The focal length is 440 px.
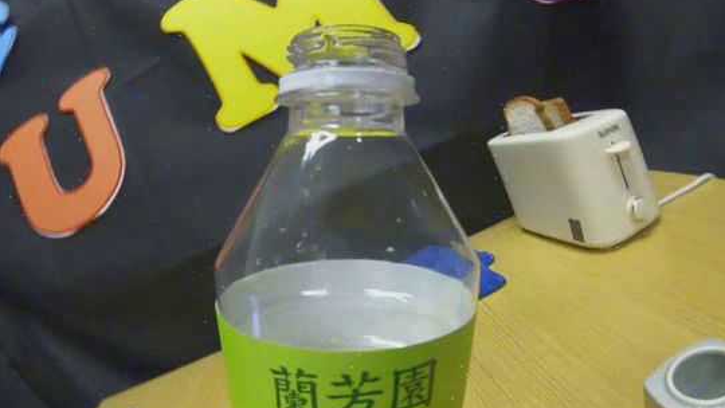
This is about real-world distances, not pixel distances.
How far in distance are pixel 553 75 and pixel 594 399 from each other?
0.540 m

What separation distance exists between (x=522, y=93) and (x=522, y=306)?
1.232 feet

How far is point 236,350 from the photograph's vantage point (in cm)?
7.6

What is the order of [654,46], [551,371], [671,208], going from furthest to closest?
[654,46], [671,208], [551,371]

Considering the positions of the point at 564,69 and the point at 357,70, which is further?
the point at 564,69

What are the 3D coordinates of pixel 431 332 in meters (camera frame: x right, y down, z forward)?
(0.013, 0.026, 0.073)

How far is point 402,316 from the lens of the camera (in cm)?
7.3

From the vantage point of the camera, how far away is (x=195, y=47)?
0.584m

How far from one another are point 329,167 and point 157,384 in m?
0.644

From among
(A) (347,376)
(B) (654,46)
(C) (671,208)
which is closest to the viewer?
(A) (347,376)

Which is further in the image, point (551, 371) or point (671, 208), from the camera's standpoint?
point (671, 208)

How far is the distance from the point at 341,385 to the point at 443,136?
563 mm

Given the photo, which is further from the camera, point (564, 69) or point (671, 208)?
point (564, 69)

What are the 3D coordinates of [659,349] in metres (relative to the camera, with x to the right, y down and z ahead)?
(0.227, 0.108, 0.244)

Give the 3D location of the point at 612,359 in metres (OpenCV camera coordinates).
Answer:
(0.194, 0.122, 0.262)

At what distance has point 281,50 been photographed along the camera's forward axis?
0.586 metres

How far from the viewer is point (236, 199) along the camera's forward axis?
1.955 ft

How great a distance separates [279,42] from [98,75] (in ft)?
1.031

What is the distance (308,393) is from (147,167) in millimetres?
620

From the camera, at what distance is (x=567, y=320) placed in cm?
33.9

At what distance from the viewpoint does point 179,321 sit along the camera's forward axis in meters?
0.608

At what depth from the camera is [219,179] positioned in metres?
0.595

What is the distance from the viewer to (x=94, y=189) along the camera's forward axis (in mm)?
587
